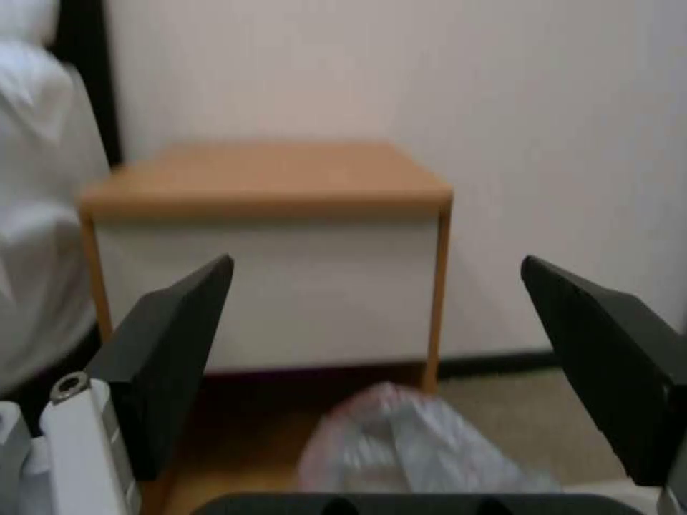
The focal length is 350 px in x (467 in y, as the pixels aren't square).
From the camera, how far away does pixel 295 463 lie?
1.905 ft

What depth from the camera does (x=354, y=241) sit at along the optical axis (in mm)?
368

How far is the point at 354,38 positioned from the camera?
624 millimetres

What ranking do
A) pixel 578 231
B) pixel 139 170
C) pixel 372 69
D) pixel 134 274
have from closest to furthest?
pixel 134 274 < pixel 139 170 < pixel 372 69 < pixel 578 231

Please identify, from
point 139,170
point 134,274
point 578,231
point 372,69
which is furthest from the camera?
point 578,231

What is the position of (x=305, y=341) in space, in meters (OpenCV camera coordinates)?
(-0.045, 0.072, 0.395)

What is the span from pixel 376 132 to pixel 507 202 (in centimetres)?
30.9

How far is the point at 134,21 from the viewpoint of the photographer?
0.57 m

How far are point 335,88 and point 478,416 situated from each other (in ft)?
2.00

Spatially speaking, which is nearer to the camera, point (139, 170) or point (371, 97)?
point (139, 170)

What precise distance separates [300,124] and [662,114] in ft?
2.48

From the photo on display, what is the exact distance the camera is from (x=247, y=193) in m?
0.34

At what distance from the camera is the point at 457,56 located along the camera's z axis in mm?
653

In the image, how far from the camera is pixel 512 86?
68.0 centimetres

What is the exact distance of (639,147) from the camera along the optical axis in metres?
0.74

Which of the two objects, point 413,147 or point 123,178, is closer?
point 123,178

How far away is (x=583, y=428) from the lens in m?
0.76

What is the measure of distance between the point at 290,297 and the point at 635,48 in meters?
0.79

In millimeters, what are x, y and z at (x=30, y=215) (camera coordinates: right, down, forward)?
(-326, -32, 356)

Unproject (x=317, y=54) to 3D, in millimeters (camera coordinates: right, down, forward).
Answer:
(-49, -272, 623)

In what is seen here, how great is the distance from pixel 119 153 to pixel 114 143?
0.02 meters

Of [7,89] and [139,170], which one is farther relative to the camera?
[139,170]

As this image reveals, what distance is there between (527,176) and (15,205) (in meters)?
0.82
